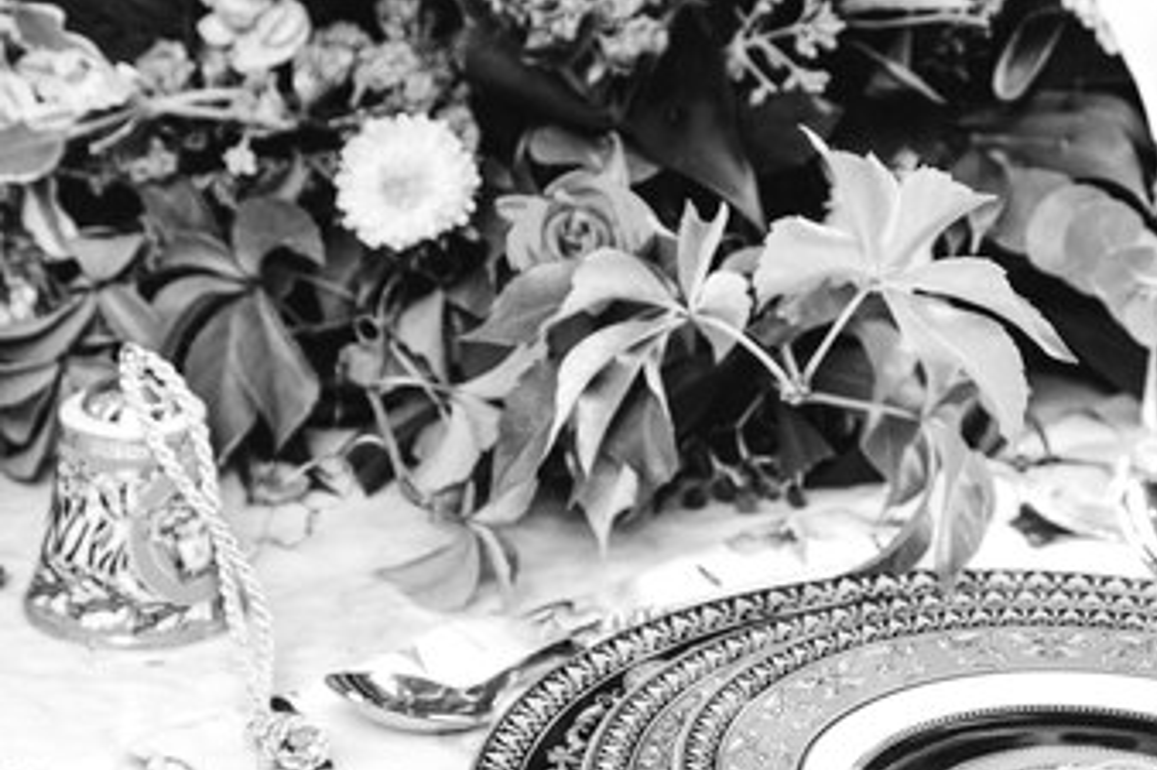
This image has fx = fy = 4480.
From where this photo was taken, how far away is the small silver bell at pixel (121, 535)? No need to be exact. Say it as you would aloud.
One hundred fifteen centimetres
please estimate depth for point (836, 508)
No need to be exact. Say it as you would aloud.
One hundred twenty-seven centimetres
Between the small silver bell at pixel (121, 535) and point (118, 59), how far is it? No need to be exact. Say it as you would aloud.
Twenty-one centimetres
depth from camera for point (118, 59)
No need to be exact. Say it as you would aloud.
One hundred thirty-one centimetres
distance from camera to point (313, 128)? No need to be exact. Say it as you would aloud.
One hundred twenty-eight centimetres
